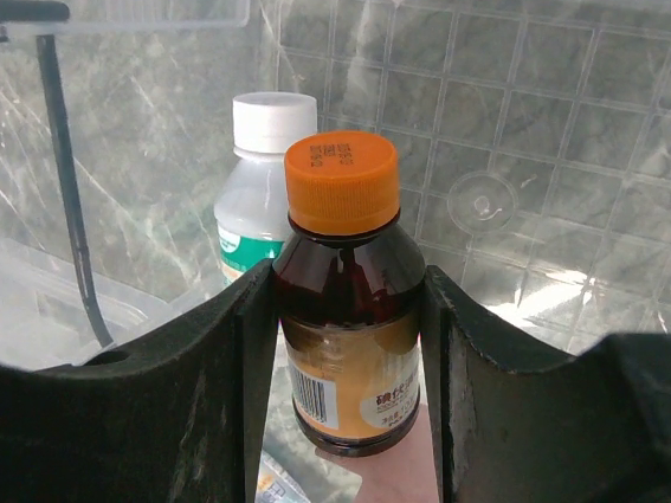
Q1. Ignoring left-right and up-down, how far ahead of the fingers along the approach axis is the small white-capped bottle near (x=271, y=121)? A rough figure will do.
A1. 4 cm

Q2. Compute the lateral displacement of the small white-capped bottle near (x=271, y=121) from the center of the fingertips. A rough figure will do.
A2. left: 3 cm

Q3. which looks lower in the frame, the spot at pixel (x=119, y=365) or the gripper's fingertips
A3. the spot at pixel (x=119, y=365)

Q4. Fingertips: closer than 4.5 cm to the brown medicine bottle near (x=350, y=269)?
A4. yes

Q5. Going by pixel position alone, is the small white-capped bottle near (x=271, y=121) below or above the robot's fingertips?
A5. above

